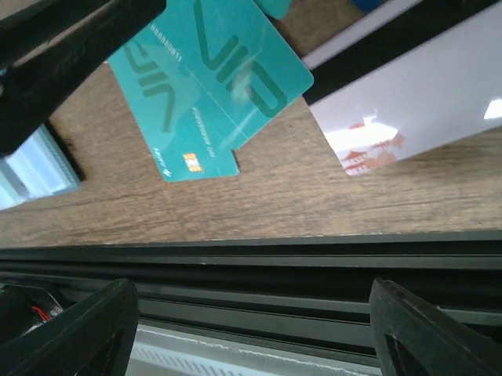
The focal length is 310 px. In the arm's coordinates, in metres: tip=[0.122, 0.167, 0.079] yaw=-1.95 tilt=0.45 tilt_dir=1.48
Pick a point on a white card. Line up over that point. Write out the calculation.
White card: at (416, 102)
Where the gripper would land: (314, 190)
Offset right in the image ≈ 0.033 m
Offset up in the image ≈ 0.047 m
Image right, in the arm's axes = (cos(yaw), sin(yaw)) = (cos(-1.95), sin(-1.95)) = (-0.370, -0.929)
Image up, in the arm's axes = (-sin(yaw), cos(yaw)) = (0.929, -0.370)
Move = offset right × image right + offset up × image up = 0.033 × (-0.370, -0.929) + 0.047 × (0.929, -0.370) = (0.031, -0.048) m
New position = tip + move = (0.122, 0.167) + (0.031, -0.048) = (0.153, 0.119) m
Length of the move = √(0.031² + (-0.048)²) = 0.057 m
Already lined up (within 0.02 m)? 0.057 ≥ 0.02, so no
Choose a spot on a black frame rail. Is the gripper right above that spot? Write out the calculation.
Black frame rail: at (251, 266)
Where the gripper would land: (314, 190)
Offset right in the image ≈ -0.036 m
Offset up in the image ≈ -0.074 m
Image right, in the arm's axes = (cos(yaw), sin(yaw)) = (cos(-1.95), sin(-1.95)) = (-0.370, -0.929)
Image up, in the arm's axes = (-sin(yaw), cos(yaw)) = (0.929, -0.370)
Move = offset right × image right + offset up × image up = -0.036 × (-0.370, -0.929) + (-0.074) × (0.929, -0.370) = (-0.055, 0.061) m
New position = tip + move = (0.122, 0.167) + (-0.055, 0.061) = (0.067, 0.228) m
Length of the move = √((-0.055)² + 0.061²) = 0.082 m
Lined up (within 0.02 m)? 0.082 ≥ 0.02, so no
